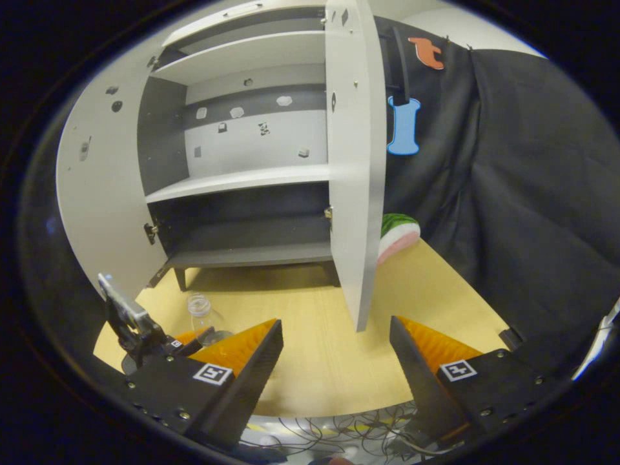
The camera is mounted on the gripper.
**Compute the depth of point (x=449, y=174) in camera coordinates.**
around 26.0 in

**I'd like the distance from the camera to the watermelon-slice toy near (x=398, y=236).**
around 19.7 in

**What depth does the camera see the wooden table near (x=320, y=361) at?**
around 12.2 in

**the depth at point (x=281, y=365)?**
around 12.1 in

